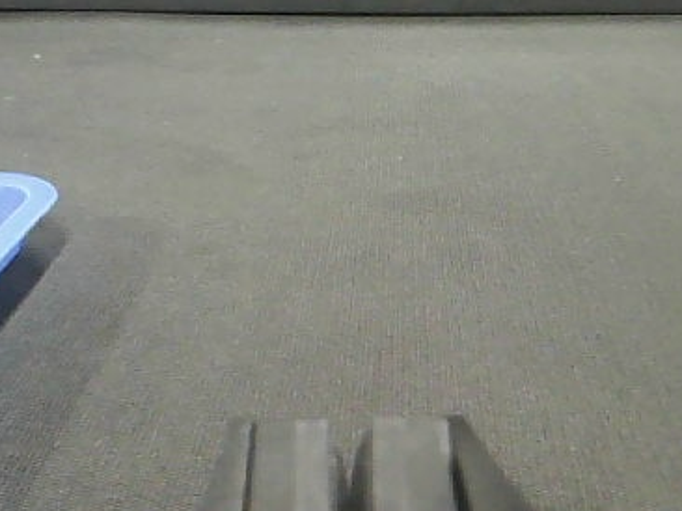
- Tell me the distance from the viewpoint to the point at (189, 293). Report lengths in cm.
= 43.2
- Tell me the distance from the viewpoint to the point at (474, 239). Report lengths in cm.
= 48.0
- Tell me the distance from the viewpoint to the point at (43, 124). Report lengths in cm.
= 64.1
